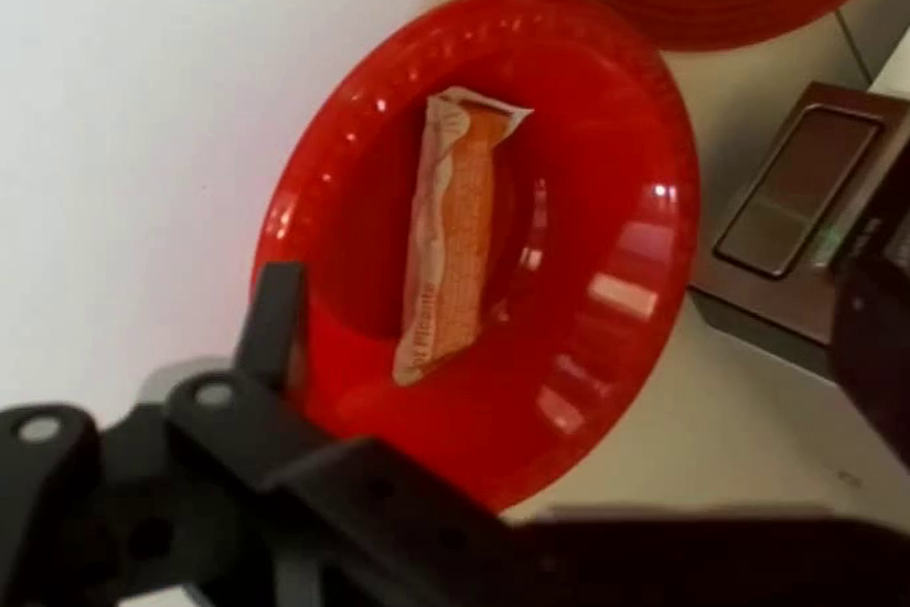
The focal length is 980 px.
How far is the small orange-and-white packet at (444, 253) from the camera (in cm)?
29.3
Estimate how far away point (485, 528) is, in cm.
8.7
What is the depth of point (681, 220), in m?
0.29
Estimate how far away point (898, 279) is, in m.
0.15
